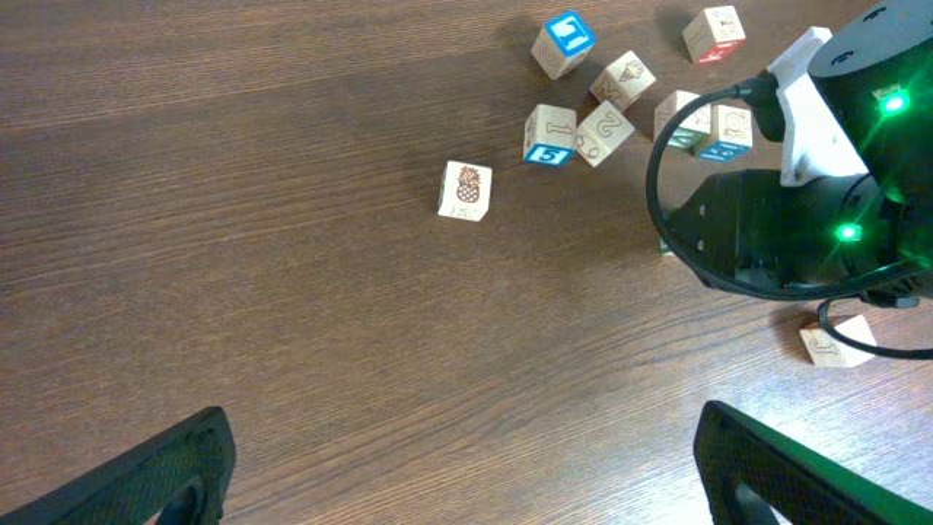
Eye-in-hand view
With the red-faced cube at (715,34) as the goal, is the required motion of the pineapple-printed cube at (464,191) to the left or to the right in the image? Return JSON.
Answer:
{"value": "right"}
Is the width of the pineapple-printed cube at (464,191) smaller than 0.5 inches? Return JSON.
Answer:
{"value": false}
To land on the red-faced cube at (715,34), should the pineapple-printed cube at (464,191) move up or down on screen? Return JSON.
Answer:
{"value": "up"}
